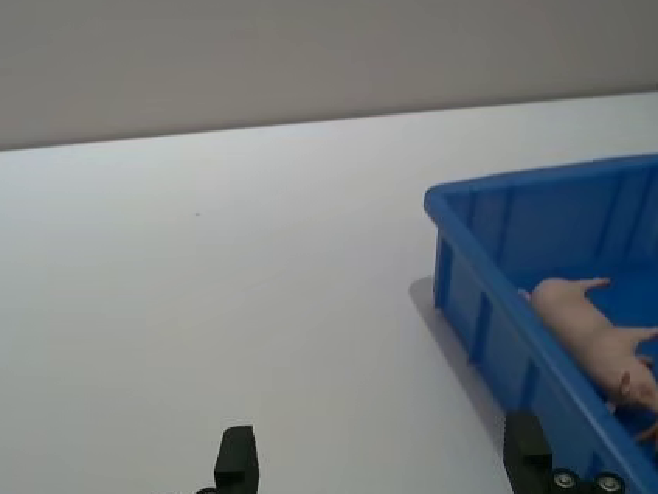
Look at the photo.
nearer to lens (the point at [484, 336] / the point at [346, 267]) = The point at [484, 336]
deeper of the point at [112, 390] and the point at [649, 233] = The point at [649, 233]
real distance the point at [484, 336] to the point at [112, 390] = 18 cm
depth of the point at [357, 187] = 46 cm
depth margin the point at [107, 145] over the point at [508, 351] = 23 cm
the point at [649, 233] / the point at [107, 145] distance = 41 cm
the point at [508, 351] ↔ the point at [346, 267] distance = 13 cm
